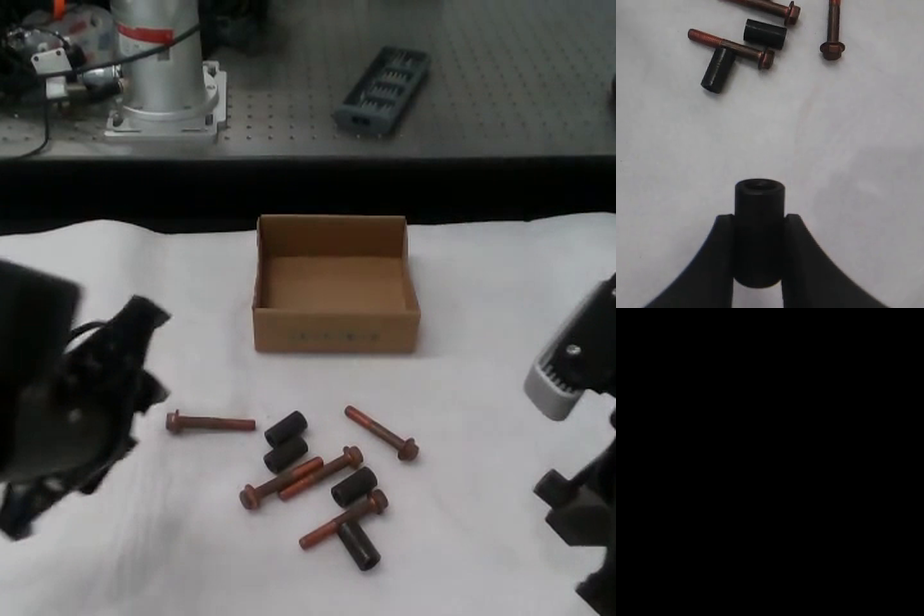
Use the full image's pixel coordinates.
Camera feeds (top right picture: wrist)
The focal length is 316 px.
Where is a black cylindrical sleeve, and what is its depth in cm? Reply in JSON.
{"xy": [759, 199], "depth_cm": 10.4}
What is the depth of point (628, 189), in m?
0.250
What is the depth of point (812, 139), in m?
0.261
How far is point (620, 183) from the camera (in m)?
0.250
